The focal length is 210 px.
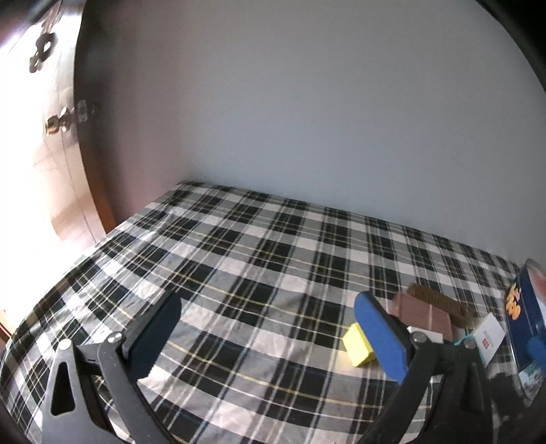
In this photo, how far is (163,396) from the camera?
105mm

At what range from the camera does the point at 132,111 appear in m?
0.360

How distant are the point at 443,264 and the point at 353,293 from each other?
179 millimetres

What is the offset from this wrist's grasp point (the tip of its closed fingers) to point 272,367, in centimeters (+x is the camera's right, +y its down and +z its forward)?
(0.4, 6.6, 0.5)

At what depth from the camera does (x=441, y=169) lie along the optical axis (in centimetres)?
23.6

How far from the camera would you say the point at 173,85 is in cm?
30.5

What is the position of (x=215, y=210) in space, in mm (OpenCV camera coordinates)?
(-80, -36, 317)

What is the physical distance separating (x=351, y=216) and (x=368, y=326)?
0.261 meters

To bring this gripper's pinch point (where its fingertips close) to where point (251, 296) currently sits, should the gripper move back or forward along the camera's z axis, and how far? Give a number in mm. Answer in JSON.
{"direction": "forward", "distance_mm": 61}

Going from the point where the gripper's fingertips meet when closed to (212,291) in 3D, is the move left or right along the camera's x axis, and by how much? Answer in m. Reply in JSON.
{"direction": "left", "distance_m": 0.053}

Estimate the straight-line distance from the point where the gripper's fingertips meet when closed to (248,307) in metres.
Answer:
0.062

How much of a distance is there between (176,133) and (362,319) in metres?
0.434

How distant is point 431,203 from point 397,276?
169 millimetres

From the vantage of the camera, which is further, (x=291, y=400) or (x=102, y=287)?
(x=102, y=287)

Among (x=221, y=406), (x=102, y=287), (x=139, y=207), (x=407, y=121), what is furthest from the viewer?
(x=139, y=207)

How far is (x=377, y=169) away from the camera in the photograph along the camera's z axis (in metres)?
0.283

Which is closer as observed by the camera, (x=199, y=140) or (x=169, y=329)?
(x=169, y=329)

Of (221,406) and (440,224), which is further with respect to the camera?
(440,224)

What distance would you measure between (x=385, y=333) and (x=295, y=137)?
301mm

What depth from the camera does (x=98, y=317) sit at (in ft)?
0.485

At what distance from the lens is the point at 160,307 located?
8.0 cm

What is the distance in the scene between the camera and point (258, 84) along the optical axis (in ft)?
0.888

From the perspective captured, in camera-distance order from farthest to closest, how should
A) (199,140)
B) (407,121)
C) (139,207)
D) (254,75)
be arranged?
(139,207), (199,140), (254,75), (407,121)

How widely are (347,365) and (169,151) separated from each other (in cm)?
47.1

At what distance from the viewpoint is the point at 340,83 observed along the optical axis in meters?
0.232

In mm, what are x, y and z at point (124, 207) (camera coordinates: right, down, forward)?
(-460, -85, 560)

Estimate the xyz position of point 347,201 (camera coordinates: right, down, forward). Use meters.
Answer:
(0.136, -0.054, 0.330)
